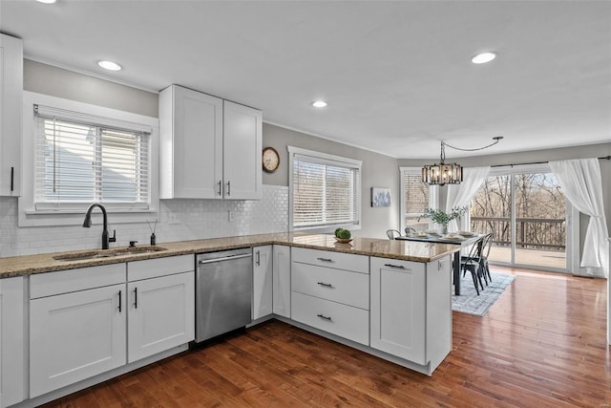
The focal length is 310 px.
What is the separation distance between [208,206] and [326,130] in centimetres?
217

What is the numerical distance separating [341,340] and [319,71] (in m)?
2.39

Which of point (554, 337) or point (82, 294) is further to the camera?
point (554, 337)

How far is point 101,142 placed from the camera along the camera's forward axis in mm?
2773

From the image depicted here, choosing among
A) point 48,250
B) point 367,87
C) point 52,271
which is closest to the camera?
point 52,271

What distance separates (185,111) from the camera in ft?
9.87

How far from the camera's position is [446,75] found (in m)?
2.70

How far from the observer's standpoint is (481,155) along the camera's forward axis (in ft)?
21.9

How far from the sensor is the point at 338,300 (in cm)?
283

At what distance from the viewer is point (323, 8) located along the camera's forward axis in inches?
70.1

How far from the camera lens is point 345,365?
2.51 m

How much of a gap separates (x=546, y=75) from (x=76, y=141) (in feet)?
13.1

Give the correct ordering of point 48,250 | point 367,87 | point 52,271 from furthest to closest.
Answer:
1. point 367,87
2. point 48,250
3. point 52,271

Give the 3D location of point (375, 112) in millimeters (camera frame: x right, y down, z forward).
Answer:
(845, -1104, 3781)

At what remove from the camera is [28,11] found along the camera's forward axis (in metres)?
1.85

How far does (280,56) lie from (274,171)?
203 cm

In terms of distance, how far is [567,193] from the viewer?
5.72m

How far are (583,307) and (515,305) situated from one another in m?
0.79

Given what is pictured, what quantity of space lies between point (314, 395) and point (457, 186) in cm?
617

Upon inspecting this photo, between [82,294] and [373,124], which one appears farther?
[373,124]

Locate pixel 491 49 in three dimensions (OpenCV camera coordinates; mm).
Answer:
(1317, -1097, 2227)

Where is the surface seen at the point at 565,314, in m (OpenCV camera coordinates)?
(3.00, 1.28, 3.62)

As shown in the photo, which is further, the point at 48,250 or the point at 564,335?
the point at 564,335
